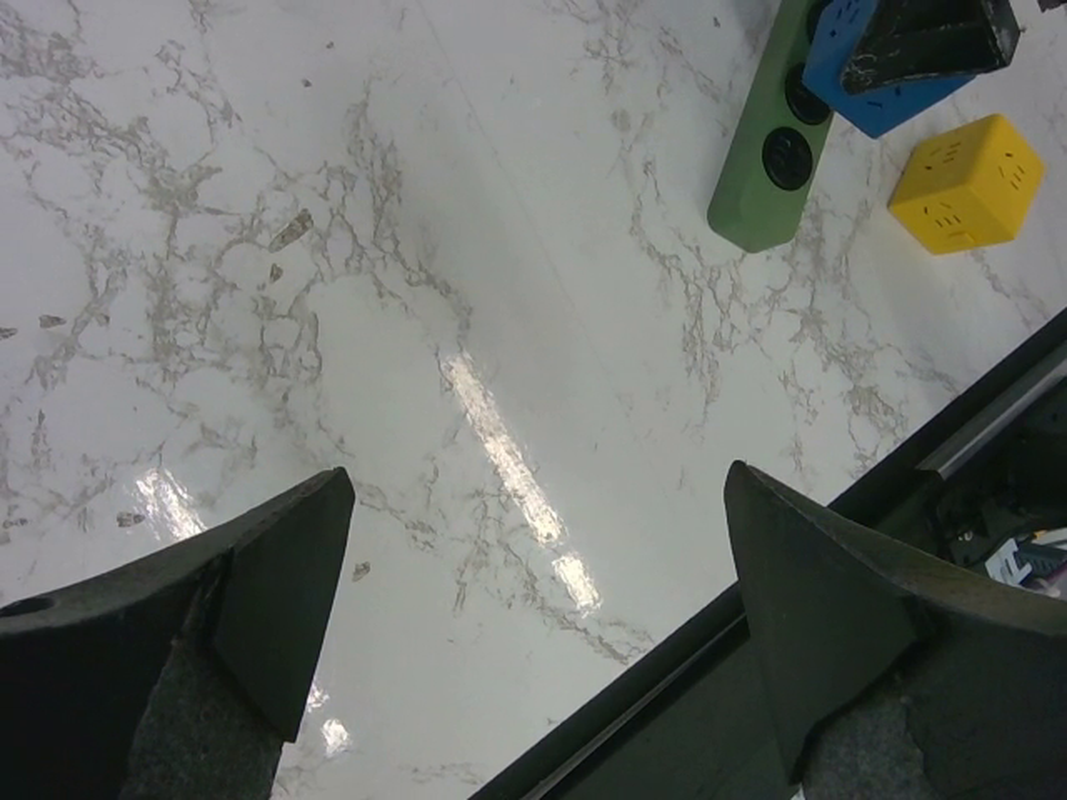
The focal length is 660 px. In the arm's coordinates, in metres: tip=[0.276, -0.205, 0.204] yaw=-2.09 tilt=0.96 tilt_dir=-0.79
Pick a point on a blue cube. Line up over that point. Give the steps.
Blue cube: pixel (876, 112)
Spot straight below the gripper: (402, 451)
Gap right in the picture ≈ 0.235 m
Gap up in the picture ≈ 0.177 m
Picture right, in the arm's axes = (cos(yaw), sin(yaw)) = (cos(-2.09), sin(-2.09)) = (-0.496, -0.868)
Picture up, in the arm's axes = (-sin(yaw), cos(yaw)) = (0.868, -0.496)
Move = gap right × picture right + gap up × picture up = 0.235 × (-0.496, -0.868) + 0.177 × (0.868, -0.496) = (0.037, -0.292) m
New position = tip + move = (0.276, -0.205) + (0.037, -0.292) = (0.313, -0.497) m
Distance to move = √(0.037² + (-0.292)²) = 0.294 m
Lined up before moving (within 0.02 m)? 0.294 ≥ 0.02, so no
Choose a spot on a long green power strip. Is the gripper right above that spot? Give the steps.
Long green power strip: pixel (772, 159)
Spot straight below the gripper: (402, 451)
Gap right in the picture ≈ 0.208 m
Gap up in the picture ≈ 0.167 m
Picture right, in the arm's axes = (cos(yaw), sin(yaw)) = (cos(-2.09), sin(-2.09)) = (-0.496, -0.868)
Picture up, in the arm's axes = (-sin(yaw), cos(yaw)) = (0.868, -0.496)
Move = gap right × picture right + gap up × picture up = 0.208 × (-0.496, -0.868) + 0.167 × (0.868, -0.496) = (0.042, -0.263) m
New position = tip + move = (0.276, -0.205) + (0.042, -0.263) = (0.318, -0.468) m
Distance to move = √(0.042² + (-0.263)²) = 0.266 m
Lined up (within 0.02 m)? 0.266 ≥ 0.02, so no
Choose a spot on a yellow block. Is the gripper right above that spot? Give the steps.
Yellow block: pixel (969, 184)
Spot straight below the gripper: (402, 451)
Gap right in the picture ≈ 0.340 m
Gap up in the picture ≈ 0.161 m
Picture right, in the arm's axes = (cos(yaw), sin(yaw)) = (cos(-2.09), sin(-2.09)) = (-0.496, -0.868)
Picture up, in the arm's axes = (-sin(yaw), cos(yaw)) = (0.868, -0.496)
Move = gap right × picture right + gap up × picture up = 0.340 × (-0.496, -0.868) + 0.161 × (0.868, -0.496) = (-0.029, -0.375) m
New position = tip + move = (0.276, -0.205) + (-0.029, -0.375) = (0.247, -0.580) m
Distance to move = √((-0.029)² + (-0.375)²) = 0.376 m
Lined up (within 0.02 m)? 0.376 ≥ 0.02, so no
